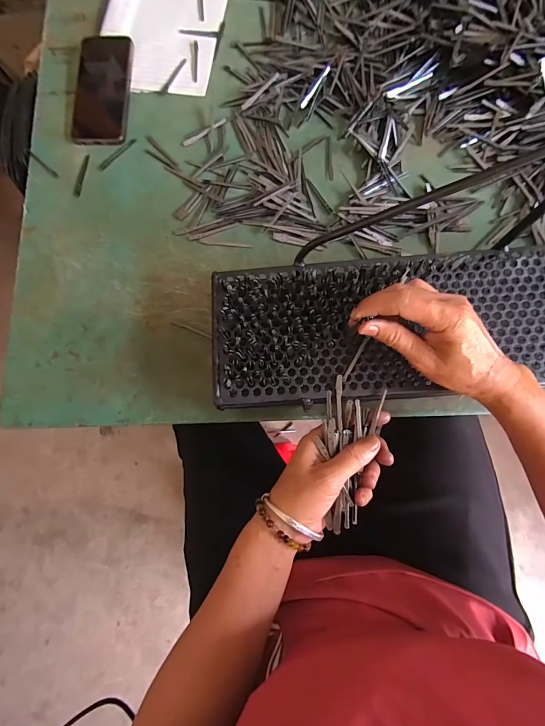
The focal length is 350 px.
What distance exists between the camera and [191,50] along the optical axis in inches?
20.24

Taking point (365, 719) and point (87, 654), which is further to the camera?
point (87, 654)

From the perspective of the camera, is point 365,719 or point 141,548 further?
point 141,548

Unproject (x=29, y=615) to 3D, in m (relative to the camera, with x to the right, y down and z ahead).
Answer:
(-0.680, 0.709, 0.971)

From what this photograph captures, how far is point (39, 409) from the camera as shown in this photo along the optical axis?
41.9cm

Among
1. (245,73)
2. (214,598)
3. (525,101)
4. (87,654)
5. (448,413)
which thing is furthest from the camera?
(87,654)

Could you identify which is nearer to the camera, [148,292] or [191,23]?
[148,292]

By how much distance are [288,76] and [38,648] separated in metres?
1.454

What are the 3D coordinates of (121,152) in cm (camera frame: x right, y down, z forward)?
(-21.3, -29.7, 48.9)

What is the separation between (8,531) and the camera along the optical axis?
1.008 metres

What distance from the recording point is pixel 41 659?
95.8cm

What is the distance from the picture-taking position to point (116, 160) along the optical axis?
0.486m

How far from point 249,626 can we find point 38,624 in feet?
3.504

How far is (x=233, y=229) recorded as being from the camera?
45.1cm

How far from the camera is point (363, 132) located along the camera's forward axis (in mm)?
449

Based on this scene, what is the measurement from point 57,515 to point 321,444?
3.392 feet

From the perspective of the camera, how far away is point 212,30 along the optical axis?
51.9cm

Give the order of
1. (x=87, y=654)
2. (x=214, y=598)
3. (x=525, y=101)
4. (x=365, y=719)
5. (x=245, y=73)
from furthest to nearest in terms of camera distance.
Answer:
(x=87, y=654) → (x=245, y=73) → (x=525, y=101) → (x=214, y=598) → (x=365, y=719)

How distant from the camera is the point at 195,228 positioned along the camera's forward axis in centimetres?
45.4

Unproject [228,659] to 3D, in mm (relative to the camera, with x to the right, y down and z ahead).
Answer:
(-36, 237, 277)

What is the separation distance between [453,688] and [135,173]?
611mm

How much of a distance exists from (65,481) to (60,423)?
741 mm

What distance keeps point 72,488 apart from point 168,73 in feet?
3.366
